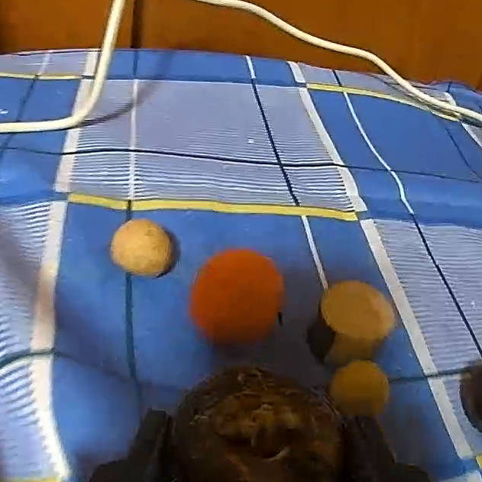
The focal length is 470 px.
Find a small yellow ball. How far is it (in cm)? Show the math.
Pixel: (357, 386)
Edge pixels: (328, 388), (389, 388)
Size in pixels = 389 − 328 = 61 px
Physical size ≈ 2.5 cm
Depth = focal length × physical size / size in pixels = 470 × 2.5 / 61 = 19.3 cm
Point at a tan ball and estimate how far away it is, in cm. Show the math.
Pixel: (142, 248)
Edge pixels: (110, 241), (176, 253)
Size in pixels = √((176 − 110)² + (253 − 241)²) = 67 px
Physical size ≈ 3.0 cm
Depth = focal length × physical size / size in pixels = 470 × 3.0 / 67 = 21.0 cm
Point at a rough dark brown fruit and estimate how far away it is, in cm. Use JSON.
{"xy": [260, 467], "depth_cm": 10.0}
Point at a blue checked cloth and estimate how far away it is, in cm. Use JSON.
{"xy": [232, 143], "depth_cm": 29.3}
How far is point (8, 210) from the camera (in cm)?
21.3
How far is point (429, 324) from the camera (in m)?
0.230
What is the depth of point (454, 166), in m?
0.338
